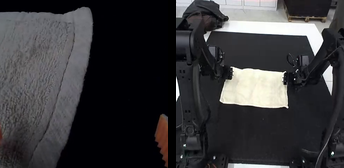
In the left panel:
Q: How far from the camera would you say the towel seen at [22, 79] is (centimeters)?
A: 13.8
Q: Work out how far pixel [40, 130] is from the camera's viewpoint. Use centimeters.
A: 12.3
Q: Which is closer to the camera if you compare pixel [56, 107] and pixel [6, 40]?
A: pixel [56, 107]
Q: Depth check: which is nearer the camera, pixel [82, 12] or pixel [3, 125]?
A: pixel [3, 125]
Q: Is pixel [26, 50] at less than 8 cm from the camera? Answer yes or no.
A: No.
